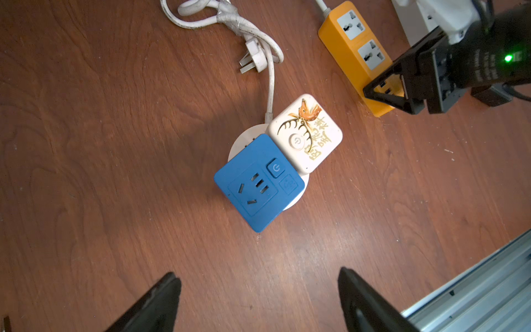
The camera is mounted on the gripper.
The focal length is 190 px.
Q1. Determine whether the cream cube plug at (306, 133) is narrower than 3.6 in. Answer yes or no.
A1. yes

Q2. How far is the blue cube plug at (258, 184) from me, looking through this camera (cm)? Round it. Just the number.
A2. 16

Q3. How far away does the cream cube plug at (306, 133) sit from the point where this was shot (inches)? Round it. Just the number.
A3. 7

